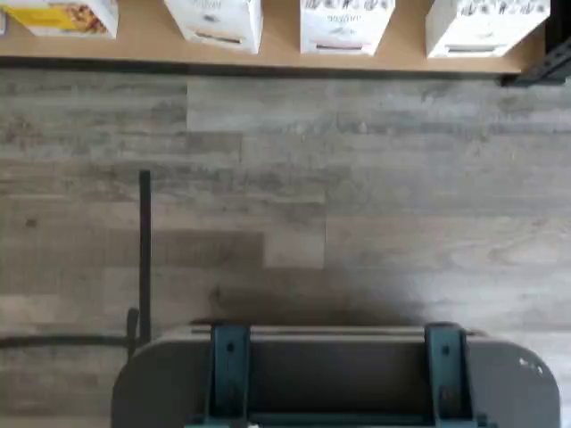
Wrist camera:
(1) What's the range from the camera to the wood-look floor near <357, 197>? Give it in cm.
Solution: 94.1
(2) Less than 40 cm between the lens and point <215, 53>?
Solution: No
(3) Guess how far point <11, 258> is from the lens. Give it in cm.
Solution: 94.5
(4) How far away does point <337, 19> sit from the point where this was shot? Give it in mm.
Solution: 723
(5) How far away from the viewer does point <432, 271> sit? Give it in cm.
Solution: 93.6
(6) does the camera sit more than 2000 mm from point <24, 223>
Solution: No
